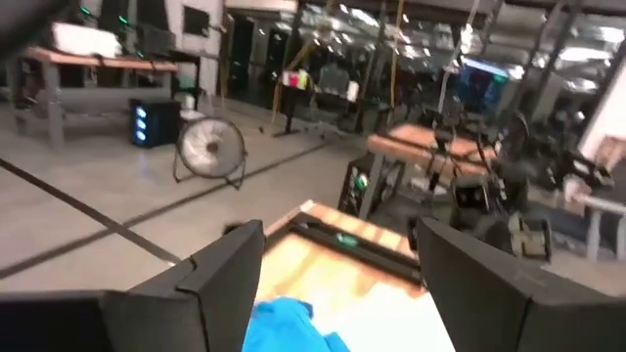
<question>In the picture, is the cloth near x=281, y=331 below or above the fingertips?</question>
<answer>Below.</answer>
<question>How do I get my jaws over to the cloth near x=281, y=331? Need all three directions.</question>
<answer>Left by 5.1 centimeters, down by 24.4 centimeters and forward by 19.5 centimeters.</answer>
